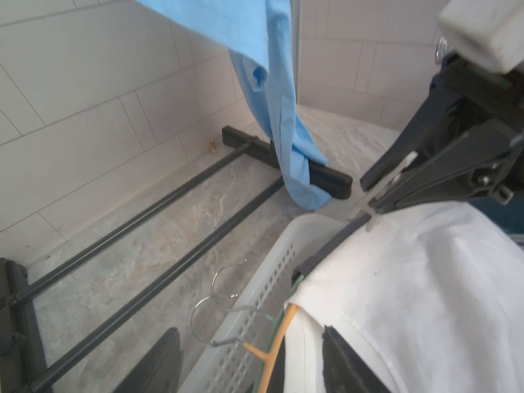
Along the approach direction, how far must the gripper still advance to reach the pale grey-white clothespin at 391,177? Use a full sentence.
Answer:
The forward offset of the pale grey-white clothespin at 391,177 from the gripper's fingertips along the gripper's axis is 0.109 m.
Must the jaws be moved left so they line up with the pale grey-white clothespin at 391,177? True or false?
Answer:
False
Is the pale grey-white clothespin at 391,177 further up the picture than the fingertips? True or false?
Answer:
True.
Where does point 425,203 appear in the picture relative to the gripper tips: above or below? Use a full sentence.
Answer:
Point 425,203 appears above the gripper tips in the picture.
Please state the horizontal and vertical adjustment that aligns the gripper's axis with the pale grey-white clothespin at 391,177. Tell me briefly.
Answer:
Move 0.111 m to the right and 0.023 m up.
